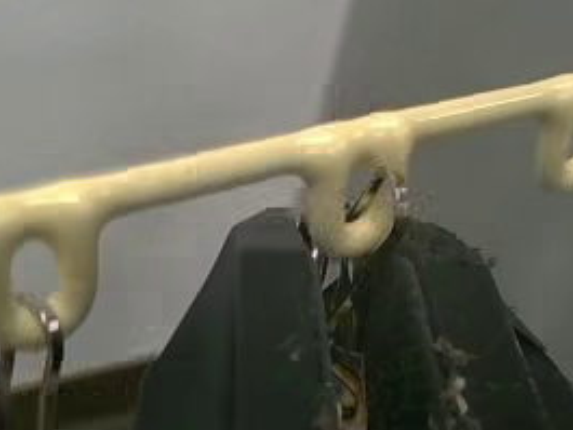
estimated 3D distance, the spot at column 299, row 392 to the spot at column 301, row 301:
0.4 in
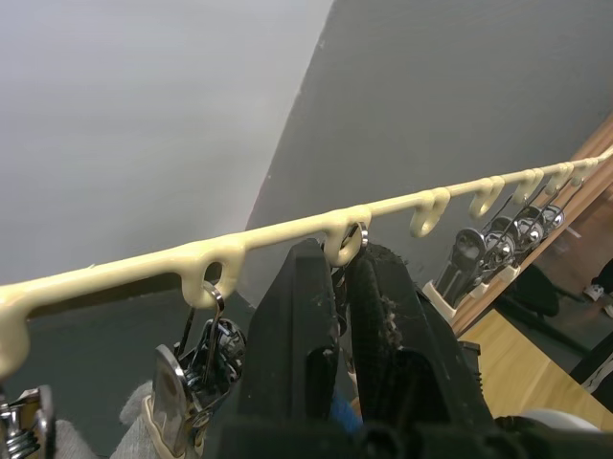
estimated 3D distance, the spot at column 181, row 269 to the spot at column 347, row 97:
31.9 in
